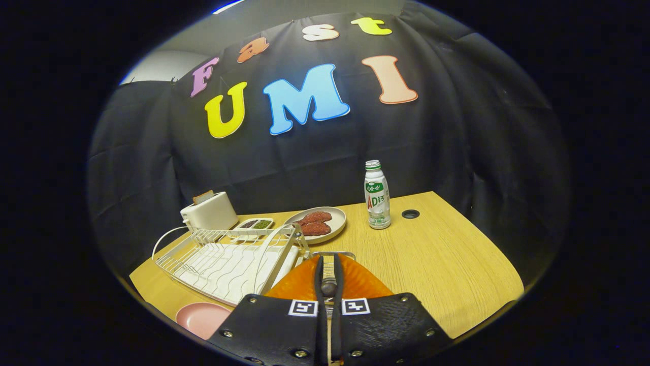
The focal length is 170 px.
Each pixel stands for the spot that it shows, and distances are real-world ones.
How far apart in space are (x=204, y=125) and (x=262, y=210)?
2.160 ft

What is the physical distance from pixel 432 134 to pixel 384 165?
0.836 ft

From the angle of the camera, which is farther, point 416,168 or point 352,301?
point 416,168

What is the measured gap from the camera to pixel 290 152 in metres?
0.657

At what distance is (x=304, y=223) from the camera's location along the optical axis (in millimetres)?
518

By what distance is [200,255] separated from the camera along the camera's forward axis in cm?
38.4

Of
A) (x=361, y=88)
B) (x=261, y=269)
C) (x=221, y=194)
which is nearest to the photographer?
(x=261, y=269)

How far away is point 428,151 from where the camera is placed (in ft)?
1.831

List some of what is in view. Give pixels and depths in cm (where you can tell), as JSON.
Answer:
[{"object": "spoon", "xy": [328, 284]}, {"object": "pink plate", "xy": [201, 317]}, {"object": "dish rack", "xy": [228, 262], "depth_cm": 35.6}]

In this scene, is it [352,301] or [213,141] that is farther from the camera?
[213,141]

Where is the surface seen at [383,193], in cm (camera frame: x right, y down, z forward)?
(12.7, 1.0, 38.4)

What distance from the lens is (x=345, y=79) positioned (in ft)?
1.699

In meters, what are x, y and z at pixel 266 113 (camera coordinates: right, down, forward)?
(-0.278, -0.382, 0.621)

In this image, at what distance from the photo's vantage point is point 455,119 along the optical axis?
1.612 ft

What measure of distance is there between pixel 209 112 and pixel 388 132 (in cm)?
91.8

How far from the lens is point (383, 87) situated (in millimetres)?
506

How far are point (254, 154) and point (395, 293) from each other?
0.755 metres

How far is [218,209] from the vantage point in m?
0.552
